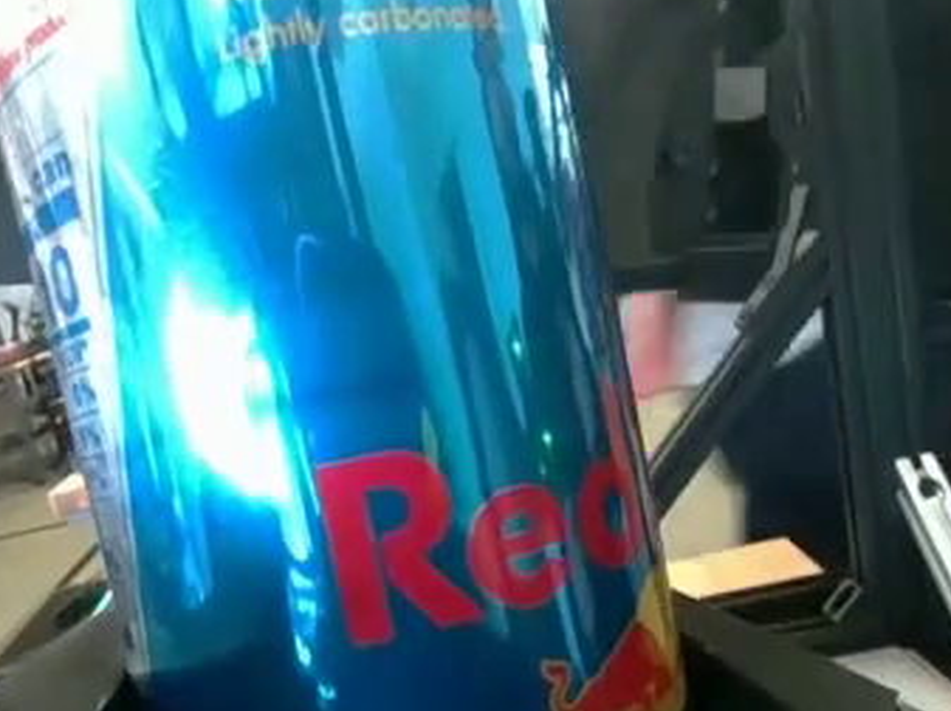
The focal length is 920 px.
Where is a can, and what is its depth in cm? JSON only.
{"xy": [286, 128], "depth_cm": 6.9}
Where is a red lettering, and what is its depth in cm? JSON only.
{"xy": [517, 529], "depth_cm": 7.1}
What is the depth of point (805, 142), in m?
0.490
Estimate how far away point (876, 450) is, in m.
0.513
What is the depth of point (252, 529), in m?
0.072
